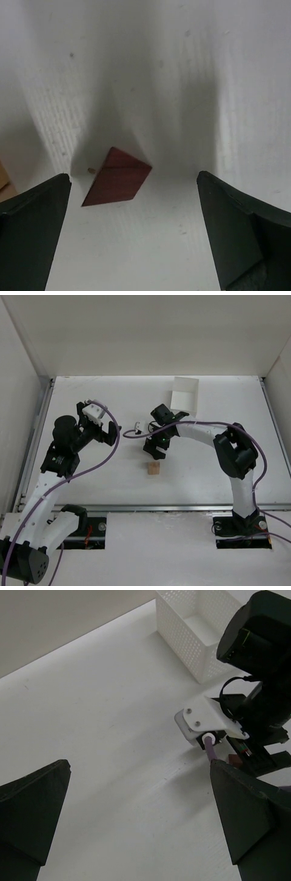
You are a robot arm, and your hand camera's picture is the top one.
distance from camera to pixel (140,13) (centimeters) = 12.0
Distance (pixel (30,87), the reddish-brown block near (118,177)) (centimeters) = 7.2
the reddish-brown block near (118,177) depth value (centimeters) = 13.8
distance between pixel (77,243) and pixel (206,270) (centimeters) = 10.1
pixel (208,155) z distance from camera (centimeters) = 14.7
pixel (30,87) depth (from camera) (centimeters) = 13.6
